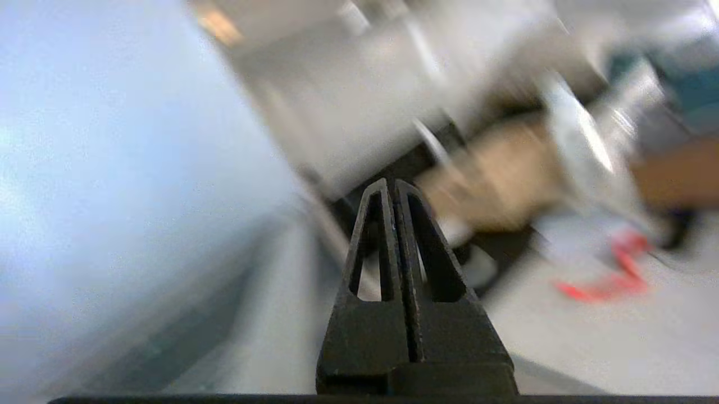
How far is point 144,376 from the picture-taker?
0.66 meters

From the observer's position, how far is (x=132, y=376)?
2.123ft
